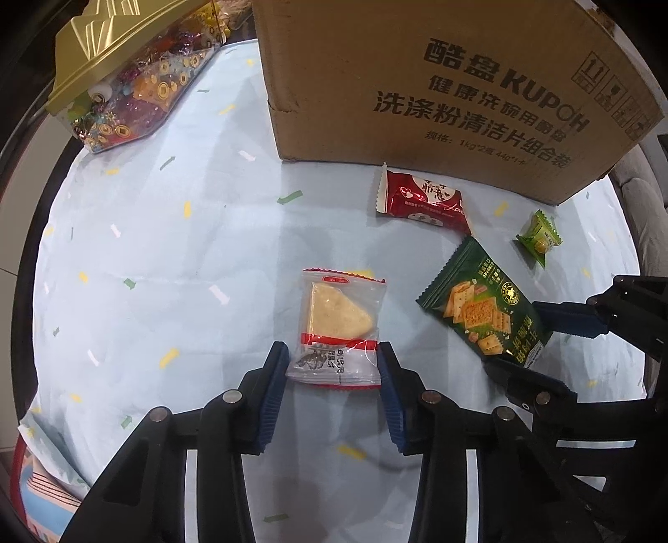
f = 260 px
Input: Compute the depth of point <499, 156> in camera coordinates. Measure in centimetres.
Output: Looks like 11.6 centimetres.
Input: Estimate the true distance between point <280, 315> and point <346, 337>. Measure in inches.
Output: They're about 1.4 inches apart.
